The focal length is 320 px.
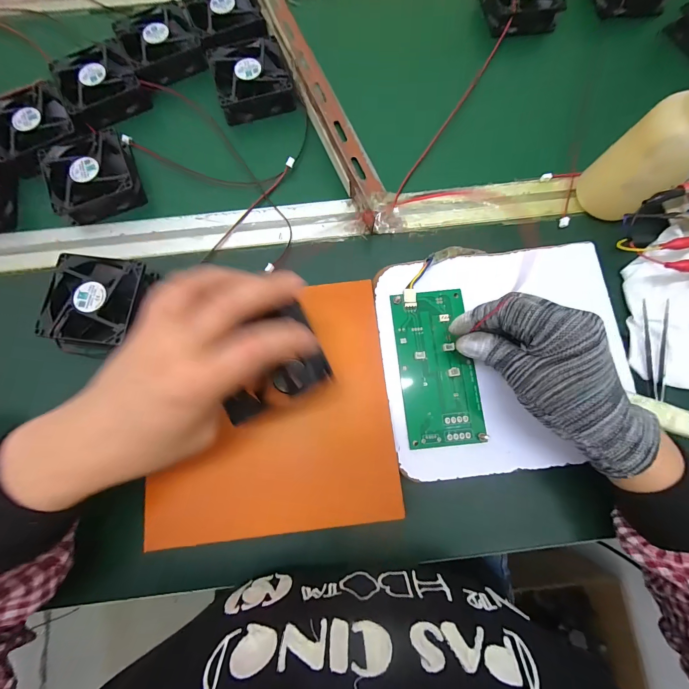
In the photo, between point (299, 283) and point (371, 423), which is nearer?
point (299, 283)

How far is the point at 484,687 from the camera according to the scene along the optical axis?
167mm

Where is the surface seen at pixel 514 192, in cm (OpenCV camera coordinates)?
(17.8, -15.9, 33.9)

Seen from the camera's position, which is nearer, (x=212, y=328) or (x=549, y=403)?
(x=212, y=328)

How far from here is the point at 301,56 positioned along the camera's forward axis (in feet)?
1.216

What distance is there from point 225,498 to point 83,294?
0.219 metres

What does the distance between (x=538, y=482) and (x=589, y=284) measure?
0.611 ft

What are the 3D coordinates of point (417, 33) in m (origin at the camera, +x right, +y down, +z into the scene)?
(0.102, -0.433, 0.450)

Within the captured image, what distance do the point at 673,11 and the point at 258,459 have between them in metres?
0.680

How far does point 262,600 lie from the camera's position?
8.42 inches

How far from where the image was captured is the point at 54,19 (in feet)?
1.297

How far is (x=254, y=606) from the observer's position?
20.9cm

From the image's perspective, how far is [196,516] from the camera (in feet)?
0.849

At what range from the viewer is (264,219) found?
0.334 m

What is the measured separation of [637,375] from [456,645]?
27.2cm

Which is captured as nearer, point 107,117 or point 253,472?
point 253,472

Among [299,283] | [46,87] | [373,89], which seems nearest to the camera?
[299,283]

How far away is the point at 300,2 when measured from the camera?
0.402 meters

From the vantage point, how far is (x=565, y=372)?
204 millimetres

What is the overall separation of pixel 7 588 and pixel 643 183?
1.799 ft

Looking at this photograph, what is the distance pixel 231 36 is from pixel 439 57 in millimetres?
291

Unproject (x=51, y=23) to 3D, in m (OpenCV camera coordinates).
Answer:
(-0.358, -0.393, 0.395)

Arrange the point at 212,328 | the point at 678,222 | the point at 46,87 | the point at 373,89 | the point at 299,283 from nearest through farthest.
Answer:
the point at 212,328, the point at 299,283, the point at 678,222, the point at 46,87, the point at 373,89
